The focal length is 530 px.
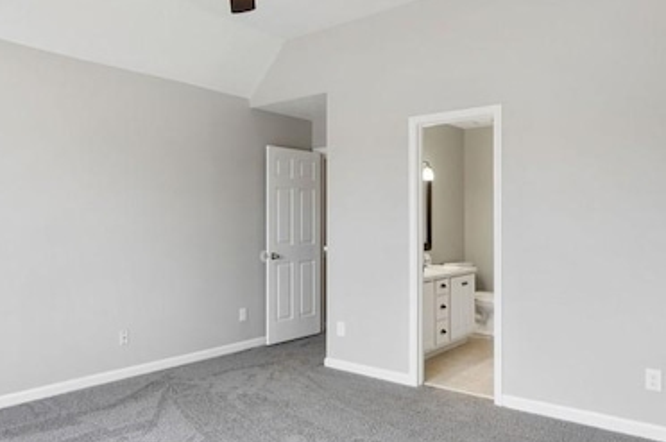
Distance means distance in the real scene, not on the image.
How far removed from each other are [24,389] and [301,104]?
11.0 feet

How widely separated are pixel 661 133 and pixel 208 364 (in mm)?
3746

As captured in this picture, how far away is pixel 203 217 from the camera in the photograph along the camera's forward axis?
15.8 feet

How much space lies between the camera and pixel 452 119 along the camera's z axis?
3.96 meters

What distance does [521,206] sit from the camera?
3.58 metres

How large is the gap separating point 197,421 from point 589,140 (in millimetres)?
2990

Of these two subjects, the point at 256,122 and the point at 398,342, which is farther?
the point at 256,122

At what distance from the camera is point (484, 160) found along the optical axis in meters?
6.40

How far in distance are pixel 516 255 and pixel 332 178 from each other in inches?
66.0

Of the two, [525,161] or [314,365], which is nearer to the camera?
[525,161]

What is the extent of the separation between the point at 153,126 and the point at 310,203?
1.95 meters

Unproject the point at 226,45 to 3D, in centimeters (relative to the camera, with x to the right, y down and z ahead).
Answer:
(-93, -151, 456)

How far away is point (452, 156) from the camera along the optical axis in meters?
6.31

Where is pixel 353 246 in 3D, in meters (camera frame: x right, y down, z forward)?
(0.16, 0.21, 4.43)

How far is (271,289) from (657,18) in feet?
12.4

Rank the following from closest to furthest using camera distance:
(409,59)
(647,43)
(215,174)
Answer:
(647,43), (409,59), (215,174)

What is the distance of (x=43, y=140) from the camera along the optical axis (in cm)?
373

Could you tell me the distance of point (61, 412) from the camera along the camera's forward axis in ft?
11.2

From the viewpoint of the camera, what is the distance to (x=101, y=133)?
13.3ft

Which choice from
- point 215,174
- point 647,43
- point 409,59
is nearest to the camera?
point 647,43

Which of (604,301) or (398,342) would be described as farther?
(398,342)

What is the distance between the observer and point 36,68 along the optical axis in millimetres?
3689

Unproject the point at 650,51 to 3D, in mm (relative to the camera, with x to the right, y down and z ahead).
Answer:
(1805, -968, 3140)
